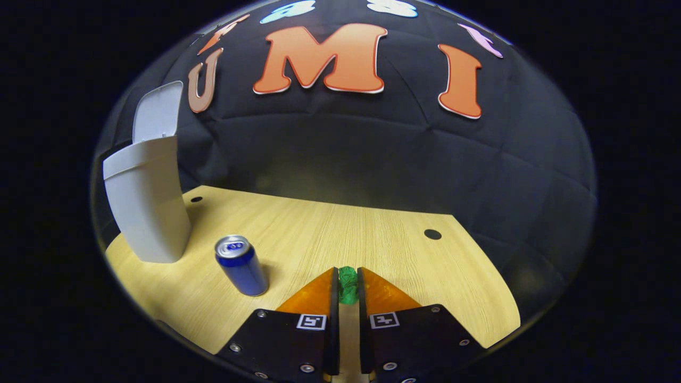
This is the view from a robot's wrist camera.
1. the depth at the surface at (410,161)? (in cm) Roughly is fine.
I'd say 43cm.
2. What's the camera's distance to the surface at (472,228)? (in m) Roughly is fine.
Estimated at 0.53m.
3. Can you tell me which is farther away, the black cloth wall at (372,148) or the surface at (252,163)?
I think the surface at (252,163).
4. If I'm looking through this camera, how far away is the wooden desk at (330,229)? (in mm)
426mm.
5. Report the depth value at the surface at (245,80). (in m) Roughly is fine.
I'd estimate 0.34m.
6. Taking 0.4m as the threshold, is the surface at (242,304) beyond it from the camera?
No
